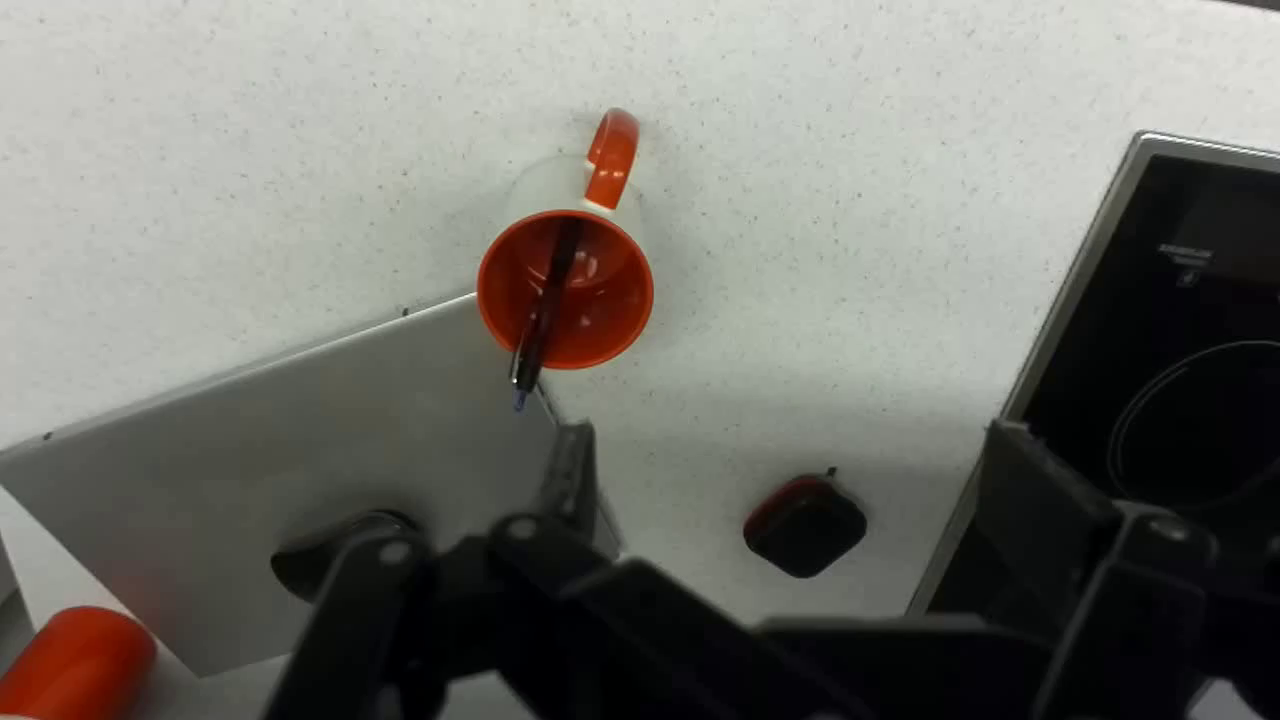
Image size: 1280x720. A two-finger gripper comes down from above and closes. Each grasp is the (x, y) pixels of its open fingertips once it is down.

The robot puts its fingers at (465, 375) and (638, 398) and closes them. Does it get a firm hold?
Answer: No

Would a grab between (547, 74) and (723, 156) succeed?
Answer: No

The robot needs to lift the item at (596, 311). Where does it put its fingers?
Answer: [[487, 220], [659, 247]]

